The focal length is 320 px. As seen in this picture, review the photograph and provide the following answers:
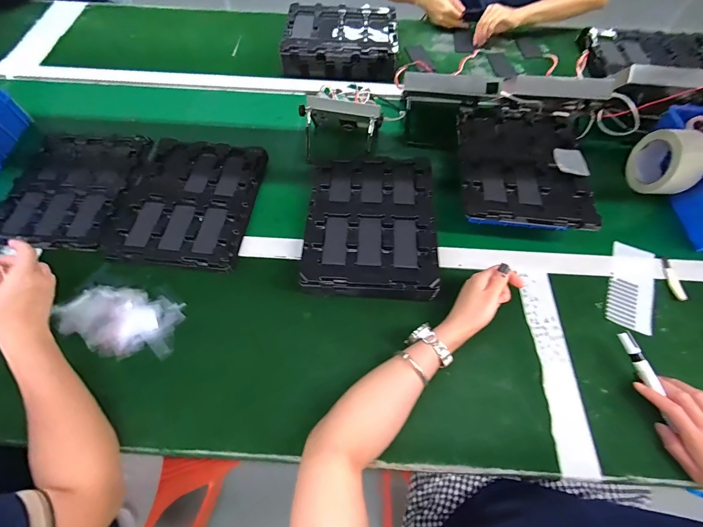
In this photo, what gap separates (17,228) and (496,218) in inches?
32.41

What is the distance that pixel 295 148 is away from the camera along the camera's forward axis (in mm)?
667

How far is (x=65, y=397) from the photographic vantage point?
39.0 cm

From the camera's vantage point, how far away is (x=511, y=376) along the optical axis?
47.3cm

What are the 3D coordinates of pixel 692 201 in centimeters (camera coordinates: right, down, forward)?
(61.9, -11.2, 58.8)

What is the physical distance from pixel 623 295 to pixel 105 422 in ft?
2.609

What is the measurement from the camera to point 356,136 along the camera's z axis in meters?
0.744

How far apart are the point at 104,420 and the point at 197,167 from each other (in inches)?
17.47

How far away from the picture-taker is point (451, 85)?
63.9 cm

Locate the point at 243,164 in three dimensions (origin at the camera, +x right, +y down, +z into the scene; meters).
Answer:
(-0.214, -0.196, 0.634)

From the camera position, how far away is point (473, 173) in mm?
577

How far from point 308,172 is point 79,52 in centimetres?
74.8

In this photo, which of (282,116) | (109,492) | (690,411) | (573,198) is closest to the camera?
(109,492)

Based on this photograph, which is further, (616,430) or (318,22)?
(318,22)

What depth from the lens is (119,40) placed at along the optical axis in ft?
2.778

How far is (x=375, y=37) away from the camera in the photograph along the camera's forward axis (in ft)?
2.538

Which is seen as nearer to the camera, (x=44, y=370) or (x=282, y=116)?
(x=44, y=370)

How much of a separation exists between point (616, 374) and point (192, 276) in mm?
659

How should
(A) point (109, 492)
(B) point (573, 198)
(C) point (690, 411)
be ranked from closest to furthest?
(A) point (109, 492) → (C) point (690, 411) → (B) point (573, 198)

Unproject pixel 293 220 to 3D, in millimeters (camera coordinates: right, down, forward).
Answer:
(-106, -78, 584)

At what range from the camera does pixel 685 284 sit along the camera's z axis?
54.1 cm

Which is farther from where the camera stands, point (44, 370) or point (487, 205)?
point (487, 205)

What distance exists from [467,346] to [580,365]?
16.6cm
